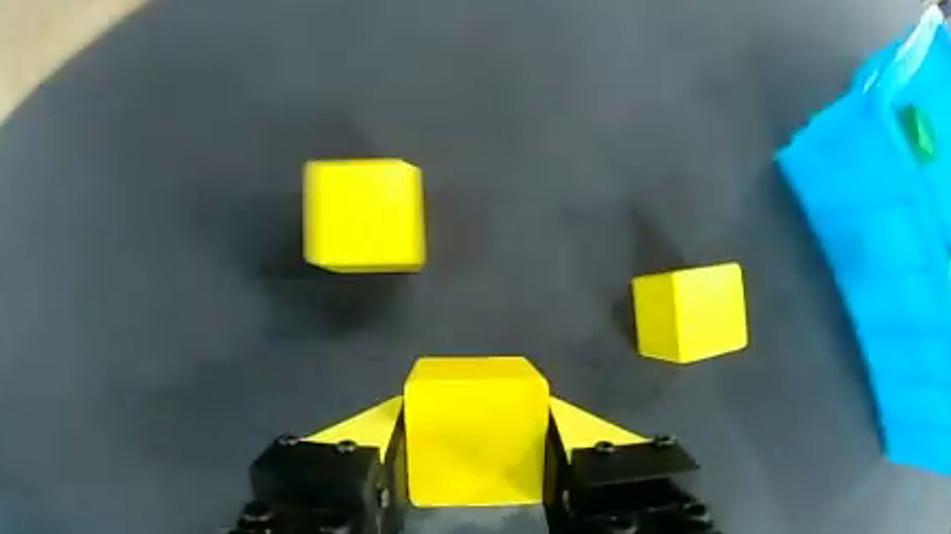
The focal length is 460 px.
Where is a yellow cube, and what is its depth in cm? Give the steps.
Position in the image: (364, 206)
Edge pixels: (305, 216), (422, 216)
Size in the image = 422 − 305 = 117 px
Real size ≈ 3.4 cm
Distance from the camera = focal length × real size ÷ size in the image = 460 × 3.4 ÷ 117 = 13.4 cm
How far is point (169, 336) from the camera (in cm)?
14.1
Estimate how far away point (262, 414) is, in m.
0.142
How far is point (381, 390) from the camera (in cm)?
14.9
